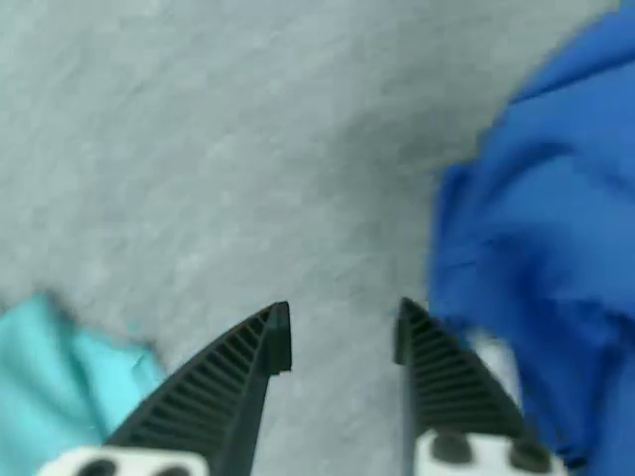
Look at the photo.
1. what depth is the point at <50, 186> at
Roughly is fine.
That's 25 centimeters.
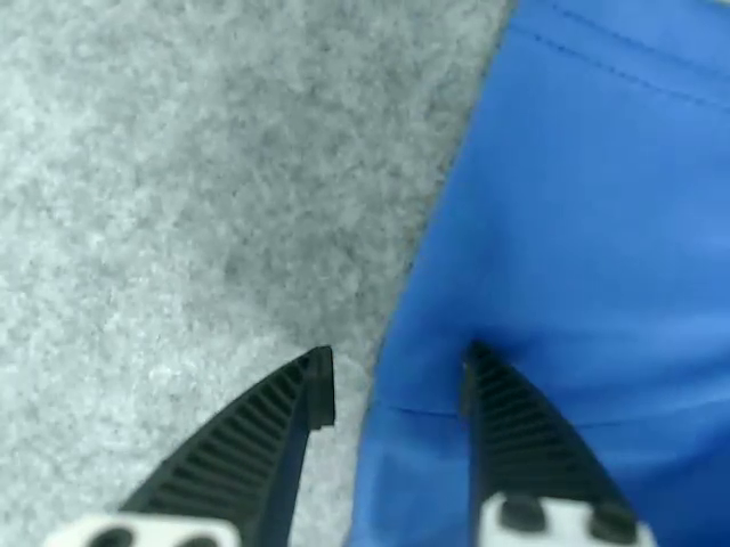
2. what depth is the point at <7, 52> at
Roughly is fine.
That's 12 centimeters.
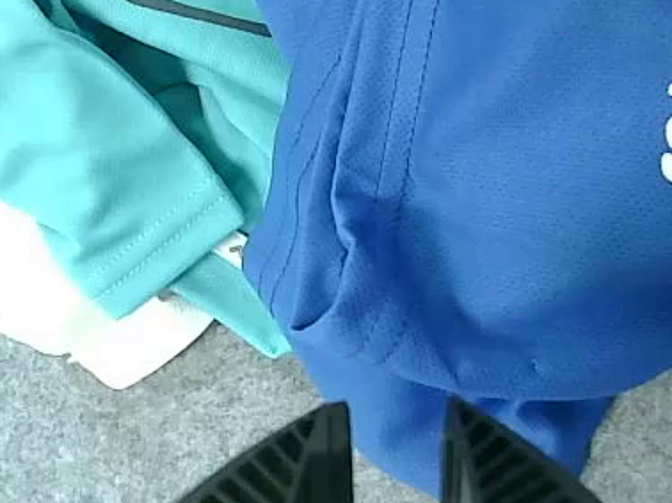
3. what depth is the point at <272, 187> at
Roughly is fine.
That's 24 centimeters.
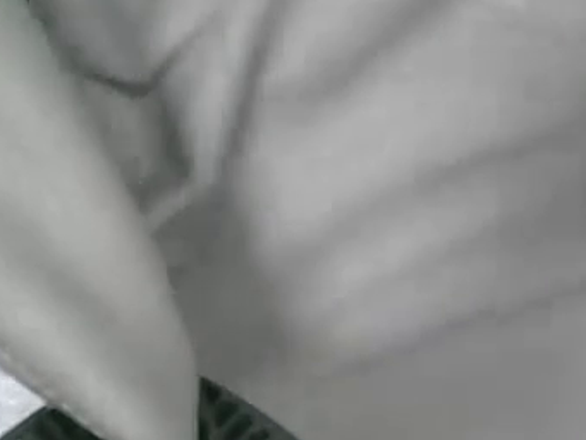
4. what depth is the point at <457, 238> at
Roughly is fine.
That's 17 centimeters.
